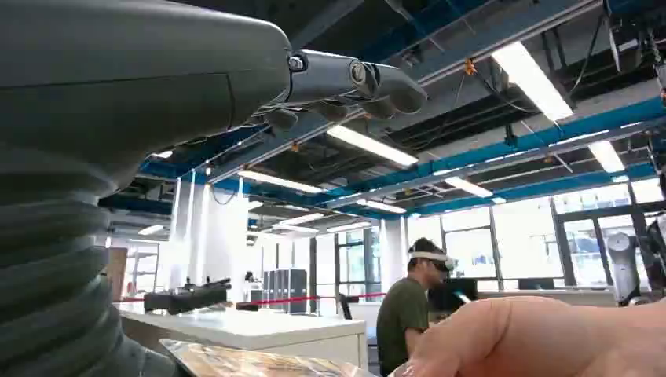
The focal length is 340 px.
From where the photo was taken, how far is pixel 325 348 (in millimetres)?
480

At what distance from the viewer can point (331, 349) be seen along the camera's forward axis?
487mm

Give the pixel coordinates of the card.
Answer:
[243,363]
